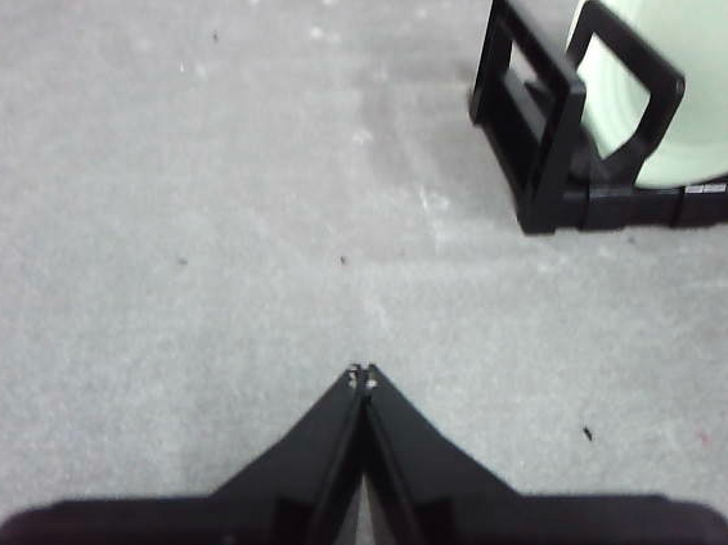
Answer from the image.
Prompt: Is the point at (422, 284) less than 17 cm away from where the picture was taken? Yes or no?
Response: No.

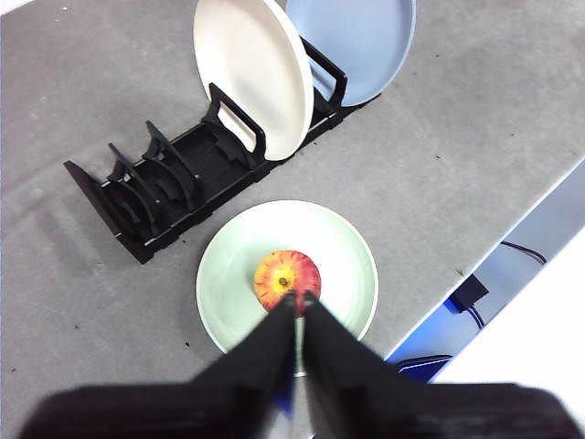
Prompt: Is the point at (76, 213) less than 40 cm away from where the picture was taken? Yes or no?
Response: No.

